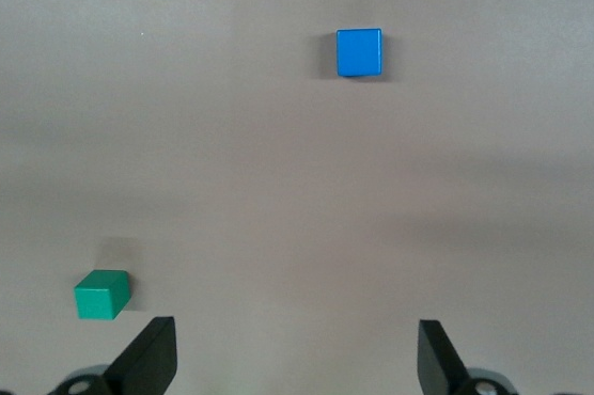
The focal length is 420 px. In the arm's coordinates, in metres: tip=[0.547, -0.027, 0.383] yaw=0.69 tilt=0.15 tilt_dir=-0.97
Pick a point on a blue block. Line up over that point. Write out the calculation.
Blue block: pixel (360, 45)
Where the gripper would land: (320, 148)
Error right in the picture ≈ 0.048 m
Error up in the picture ≈ 0.124 m
Picture right, in the arm's axes = (cos(yaw), sin(yaw)) = (cos(0.69), sin(0.69)) = (0.771, 0.637)
Picture up, in the arm's axes = (-sin(yaw), cos(yaw)) = (-0.637, 0.771)
Move = error right × picture right + error up × picture up = 0.048 × (0.771, 0.637) + 0.124 × (-0.637, 0.771) = (-0.042, 0.126) m
Goal = tip + move = (0.547, -0.027) + (-0.042, 0.126) = (0.505, 0.099) m
Length of the move = √((-0.042)² + 0.126²) = 0.133 m
Already lined up (within 0.02 m)? 0.133 ≥ 0.02, so no
